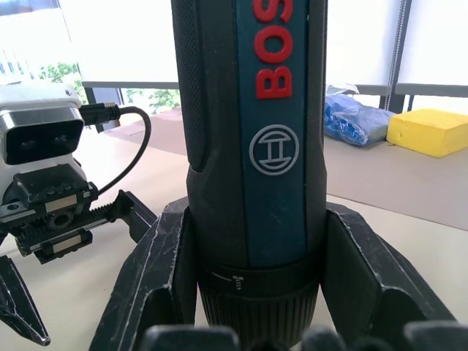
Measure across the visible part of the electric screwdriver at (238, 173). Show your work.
Actual size ≈ 3.5 cm
Edge pixels: (188, 173), (325, 173)
Size in pixels = 325 − 188 = 137 px
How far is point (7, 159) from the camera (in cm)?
16.4
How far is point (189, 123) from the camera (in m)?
0.068
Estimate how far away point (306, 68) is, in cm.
6.3
